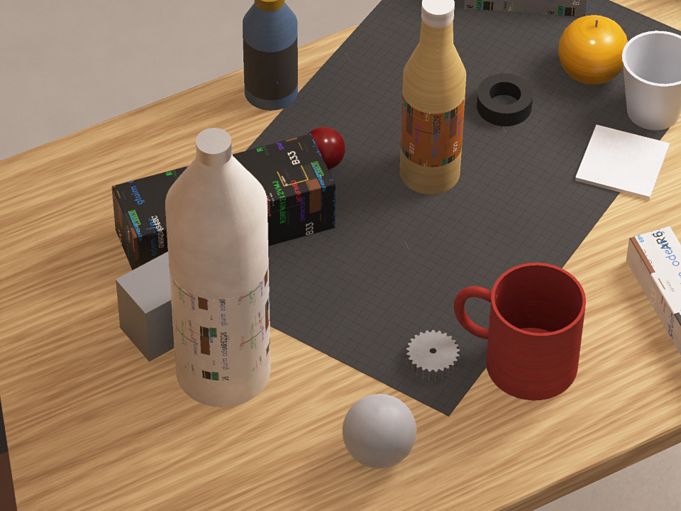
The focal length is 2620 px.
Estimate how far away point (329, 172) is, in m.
2.50
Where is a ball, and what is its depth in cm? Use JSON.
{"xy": [329, 145], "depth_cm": 256.3}
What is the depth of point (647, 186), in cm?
257.7
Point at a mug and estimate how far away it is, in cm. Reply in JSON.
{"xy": [532, 311], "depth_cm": 244.2}
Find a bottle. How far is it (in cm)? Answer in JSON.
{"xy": [433, 105], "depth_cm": 247.8}
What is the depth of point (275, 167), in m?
2.51
